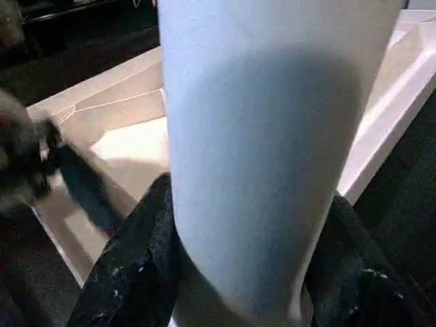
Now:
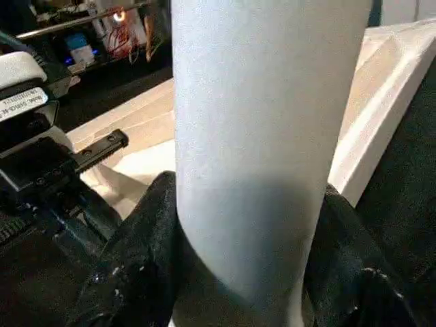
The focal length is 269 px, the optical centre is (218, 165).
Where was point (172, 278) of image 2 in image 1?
on the gripper
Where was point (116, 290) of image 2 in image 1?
on the gripper
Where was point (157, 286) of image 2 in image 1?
on the gripper
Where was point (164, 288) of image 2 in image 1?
on the gripper
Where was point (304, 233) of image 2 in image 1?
on the gripper
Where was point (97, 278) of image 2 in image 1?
on the gripper
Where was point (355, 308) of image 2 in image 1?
on the gripper
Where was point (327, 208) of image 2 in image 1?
on the gripper
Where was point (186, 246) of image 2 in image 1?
on the gripper
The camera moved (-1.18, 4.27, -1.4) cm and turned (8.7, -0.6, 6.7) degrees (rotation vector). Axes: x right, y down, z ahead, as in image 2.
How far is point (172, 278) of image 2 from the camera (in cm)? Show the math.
In image 1: it moves with the camera, so can't triangulate
Depth: about 7.2 cm
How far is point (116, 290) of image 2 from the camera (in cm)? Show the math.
In image 1: it moves with the camera, so can't triangulate
Depth: about 5.5 cm
